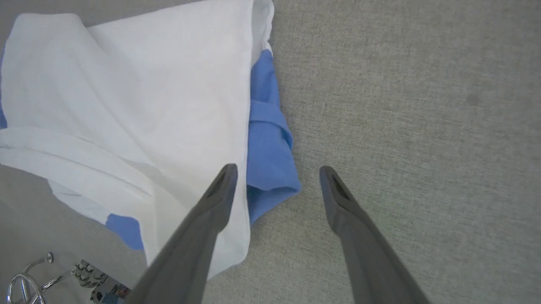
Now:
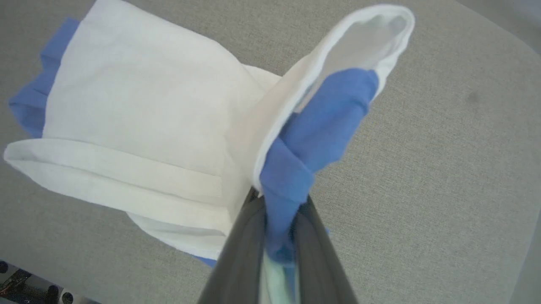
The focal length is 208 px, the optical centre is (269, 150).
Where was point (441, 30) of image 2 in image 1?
out of view
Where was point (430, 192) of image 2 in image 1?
out of view
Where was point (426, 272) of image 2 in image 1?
out of view
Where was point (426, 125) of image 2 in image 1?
out of view
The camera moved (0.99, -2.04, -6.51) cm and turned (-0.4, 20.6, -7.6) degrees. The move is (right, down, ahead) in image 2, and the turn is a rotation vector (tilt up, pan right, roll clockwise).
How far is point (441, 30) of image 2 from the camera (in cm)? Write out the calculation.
Match in image 1: out of view, so can't triangulate
Estimated depth ≈ 23.7 cm
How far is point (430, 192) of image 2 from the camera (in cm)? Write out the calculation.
Match in image 1: out of view, so can't triangulate
Estimated depth ≈ 22.0 cm
